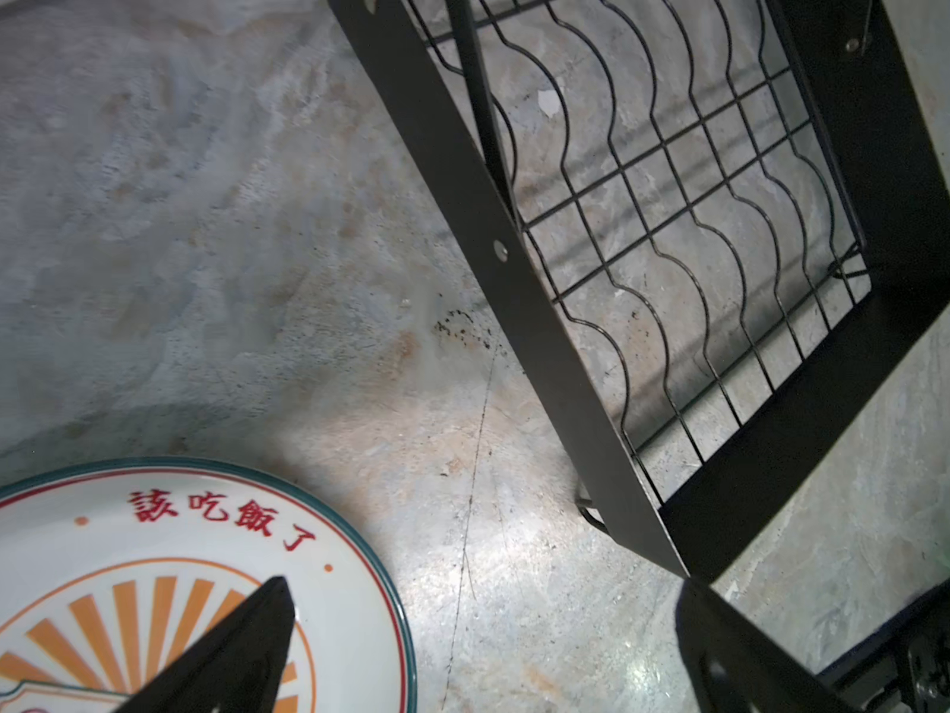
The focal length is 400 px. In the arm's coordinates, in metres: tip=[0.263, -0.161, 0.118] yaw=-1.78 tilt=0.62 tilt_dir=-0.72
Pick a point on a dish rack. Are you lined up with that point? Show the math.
Dish rack: at (679, 167)
Spot straight below the gripper: (412, 489)
Offset right in the image ≈ 0.162 m
Offset up in the image ≈ 0.172 m
Image right, in the arm's axes = (cos(yaw), sin(yaw)) = (cos(-1.78), sin(-1.78)) = (-0.208, -0.978)
Image up, in the arm's axes = (-sin(yaw), cos(yaw)) = (0.978, -0.208)
Move = offset right × image right + offset up × image up = 0.162 × (-0.208, -0.978) + 0.172 × (0.978, -0.208) = (0.135, -0.194) m
New position = tip + move = (0.263, -0.161) + (0.135, -0.194) = (0.398, -0.355) m
Length of the move = √(0.135² + (-0.194)²) = 0.236 m
Lined up (within 0.02 m)? 0.236 ≥ 0.02, so no
